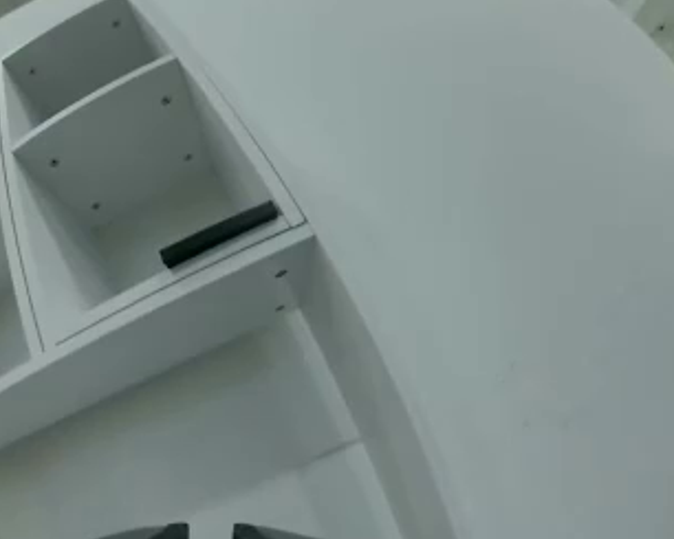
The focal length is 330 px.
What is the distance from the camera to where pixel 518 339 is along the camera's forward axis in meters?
0.598

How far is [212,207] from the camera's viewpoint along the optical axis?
584 millimetres

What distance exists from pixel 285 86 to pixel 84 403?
2.512 feet

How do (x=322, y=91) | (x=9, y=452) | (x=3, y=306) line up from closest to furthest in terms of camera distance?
(x=9, y=452), (x=3, y=306), (x=322, y=91)

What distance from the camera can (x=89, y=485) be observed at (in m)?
0.375

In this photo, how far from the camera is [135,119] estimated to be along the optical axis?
0.426m

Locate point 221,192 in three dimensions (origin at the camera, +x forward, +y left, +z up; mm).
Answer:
(597, 201, 148)

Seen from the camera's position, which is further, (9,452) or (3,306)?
(3,306)

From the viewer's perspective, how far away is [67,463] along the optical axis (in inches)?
14.92

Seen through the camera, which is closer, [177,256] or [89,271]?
[177,256]

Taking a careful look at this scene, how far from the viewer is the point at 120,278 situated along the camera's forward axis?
1.663 feet

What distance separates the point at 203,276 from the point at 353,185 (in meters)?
0.436

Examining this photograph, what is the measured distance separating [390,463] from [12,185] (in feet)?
1.931

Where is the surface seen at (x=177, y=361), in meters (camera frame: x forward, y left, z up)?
(0.458, 0.242, -0.138)

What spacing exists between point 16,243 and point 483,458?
743 mm

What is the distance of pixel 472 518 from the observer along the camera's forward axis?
18.55 inches

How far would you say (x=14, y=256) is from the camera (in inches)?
10.29

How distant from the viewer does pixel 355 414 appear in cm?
44.7

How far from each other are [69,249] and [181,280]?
25.5 cm

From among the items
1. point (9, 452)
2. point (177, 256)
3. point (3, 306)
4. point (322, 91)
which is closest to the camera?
point (177, 256)

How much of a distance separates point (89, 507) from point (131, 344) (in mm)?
385

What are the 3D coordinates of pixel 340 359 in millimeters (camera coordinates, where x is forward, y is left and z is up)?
(414, -7, -110)

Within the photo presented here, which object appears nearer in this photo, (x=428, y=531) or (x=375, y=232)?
(x=428, y=531)
